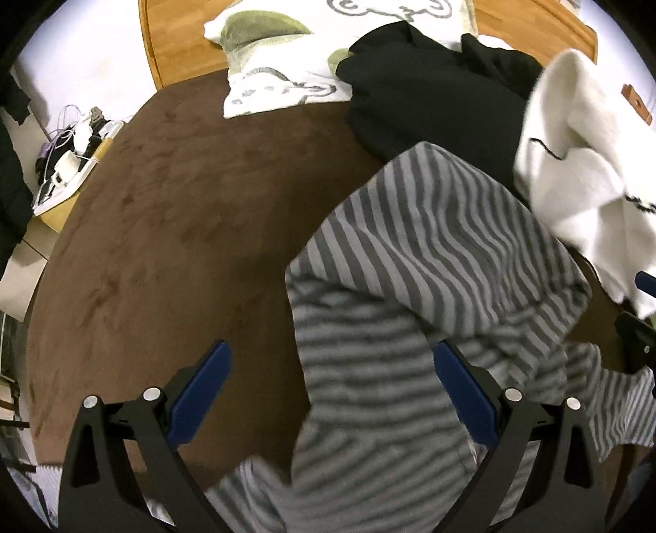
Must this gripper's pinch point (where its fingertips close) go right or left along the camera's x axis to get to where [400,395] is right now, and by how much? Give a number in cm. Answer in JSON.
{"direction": "right", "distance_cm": 5.3}

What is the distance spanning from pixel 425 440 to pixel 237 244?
245 millimetres

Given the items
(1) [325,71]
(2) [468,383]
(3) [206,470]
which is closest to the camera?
(2) [468,383]

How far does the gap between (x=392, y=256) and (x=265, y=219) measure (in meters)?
0.14

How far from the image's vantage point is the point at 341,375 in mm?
177

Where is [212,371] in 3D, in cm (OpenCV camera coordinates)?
(-4.8, 4.0, 8.9)

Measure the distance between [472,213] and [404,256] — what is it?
0.315 ft

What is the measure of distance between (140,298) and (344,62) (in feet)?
1.51

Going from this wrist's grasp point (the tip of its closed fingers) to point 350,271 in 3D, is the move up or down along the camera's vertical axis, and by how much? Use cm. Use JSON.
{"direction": "up", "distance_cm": 3.6}

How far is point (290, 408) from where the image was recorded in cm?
17.7

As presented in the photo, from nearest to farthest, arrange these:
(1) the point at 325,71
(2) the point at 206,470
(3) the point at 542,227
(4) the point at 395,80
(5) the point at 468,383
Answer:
(5) the point at 468,383 < (2) the point at 206,470 < (3) the point at 542,227 < (4) the point at 395,80 < (1) the point at 325,71

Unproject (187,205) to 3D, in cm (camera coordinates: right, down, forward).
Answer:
(-17.0, -8.0, 25.9)

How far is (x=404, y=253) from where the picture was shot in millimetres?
198

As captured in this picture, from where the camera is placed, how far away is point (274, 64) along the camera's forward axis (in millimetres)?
363

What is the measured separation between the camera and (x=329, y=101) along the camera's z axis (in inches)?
14.38

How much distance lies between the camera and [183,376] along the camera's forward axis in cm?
7.5

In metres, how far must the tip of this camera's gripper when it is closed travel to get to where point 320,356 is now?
0.06

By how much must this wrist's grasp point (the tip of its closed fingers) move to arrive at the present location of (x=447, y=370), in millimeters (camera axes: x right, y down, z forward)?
(51, 8, -35)

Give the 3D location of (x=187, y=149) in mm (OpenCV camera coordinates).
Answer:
(-219, -189, 307)

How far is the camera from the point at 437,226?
0.21 metres

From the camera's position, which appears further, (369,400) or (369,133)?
(369,133)

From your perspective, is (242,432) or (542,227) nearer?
(242,432)

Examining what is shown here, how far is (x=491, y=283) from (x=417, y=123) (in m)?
0.21

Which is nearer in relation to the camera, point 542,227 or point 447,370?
point 447,370

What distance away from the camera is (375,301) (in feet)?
0.63

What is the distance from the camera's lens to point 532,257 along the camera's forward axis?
20.9cm

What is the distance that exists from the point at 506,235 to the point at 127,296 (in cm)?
40.9
